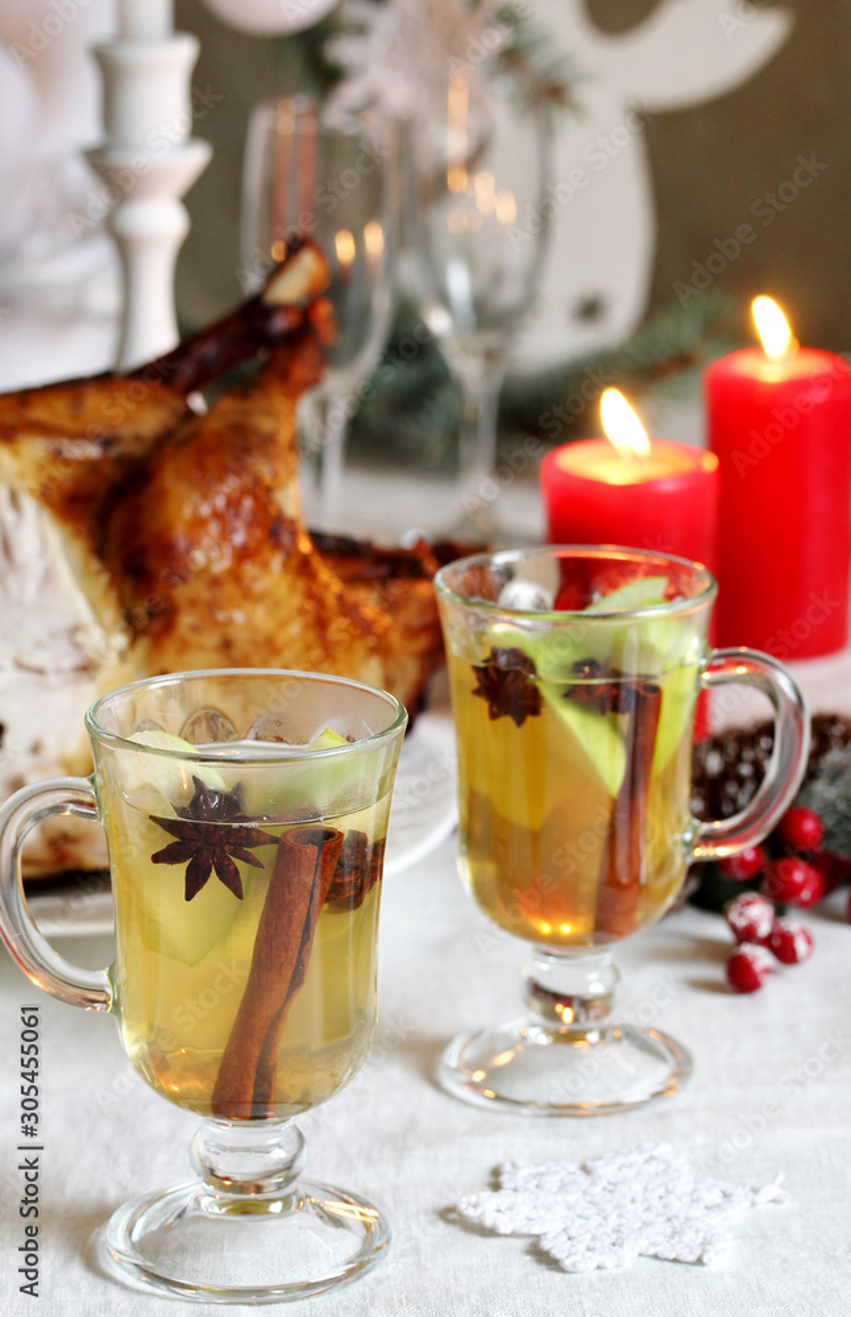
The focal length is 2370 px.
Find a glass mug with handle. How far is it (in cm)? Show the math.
Pixel: (586, 800)
Edges: (567, 1112), (602, 551)
Size in the image = sqrt((602 - 567)^2 + (1112 - 551)^2) = 562 px
Actual size: about 15.5 cm
Distance from the camera = focal length * actual size / size in the image = 2370 * 15.5 / 562 = 65.4 cm
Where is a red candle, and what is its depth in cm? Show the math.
Pixel: (632, 494)
Edges: (540, 477), (715, 510)
Size in the image = sqrt((715 - 540)^2 + (510 - 477)^2) = 178 px
Actual size: about 6.3 cm
Distance from the camera = focal length * actual size / size in the image = 2370 * 6.3 / 178 = 83.9 cm
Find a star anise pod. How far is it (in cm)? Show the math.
Pixel: (211, 838)
Edges: (189, 900), (237, 784)
Size in the image = sqrt((237 - 189)^2 + (900 - 784)^2) = 126 px
Actual size: about 2.9 cm
Distance from the camera = focal length * actual size / size in the image = 2370 * 2.9 / 126 = 54.5 cm
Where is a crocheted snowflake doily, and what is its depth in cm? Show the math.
Pixel: (617, 1207)
Edges: (459, 1207), (775, 1201)
Size in the image = sqrt((775 - 459)^2 + (1207 - 1201)^2) = 316 px
Actual size: about 7.9 cm
Distance from the camera = focal length * actual size / size in the image = 2370 * 7.9 / 316 = 59.2 cm
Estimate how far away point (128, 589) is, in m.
0.725
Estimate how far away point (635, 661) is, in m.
0.636
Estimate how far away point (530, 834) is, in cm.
64.7
